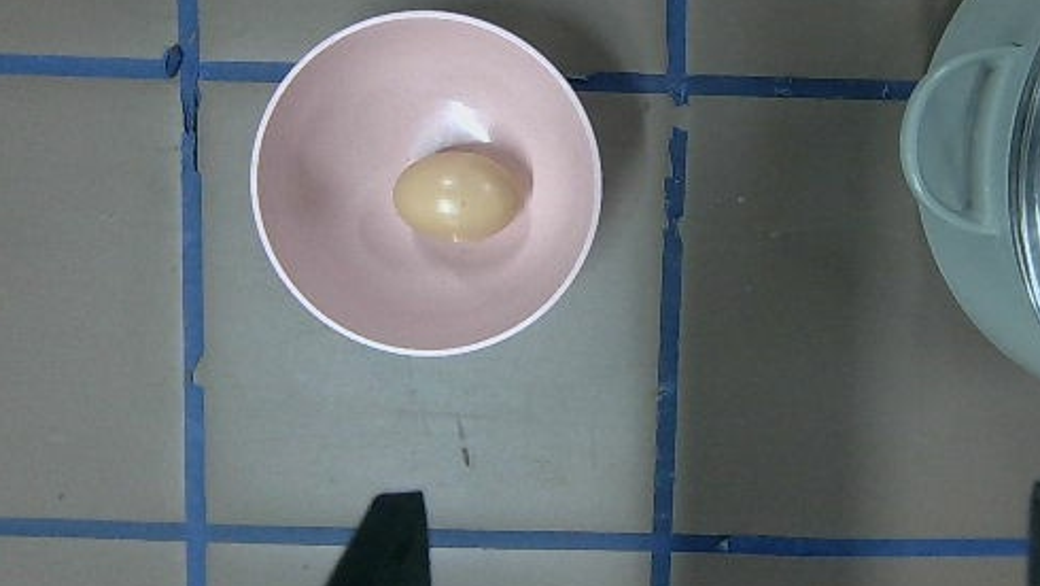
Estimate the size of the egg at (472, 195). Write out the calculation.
Physical size ≈ 5.8 cm
Edge pixels: (393, 195), (521, 195)
Apparent size = 521 - 393 = 128 px
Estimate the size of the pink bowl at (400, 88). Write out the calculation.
Physical size ≈ 14.9 cm
Edge pixels: (251, 182), (599, 182)
Apparent size = 599 - 251 = 348 px
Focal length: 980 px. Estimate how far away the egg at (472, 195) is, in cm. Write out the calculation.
Distance = focal length × physical size / apparent size = 980 × 5.8 / 128 = 44.4 cm
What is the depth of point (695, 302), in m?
0.498
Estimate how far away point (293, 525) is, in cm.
50.5
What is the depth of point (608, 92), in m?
0.487
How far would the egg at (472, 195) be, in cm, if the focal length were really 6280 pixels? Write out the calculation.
Distance = focal length × physical size / apparent size = 6280 × 5.8 / 128 = 284.6 cm
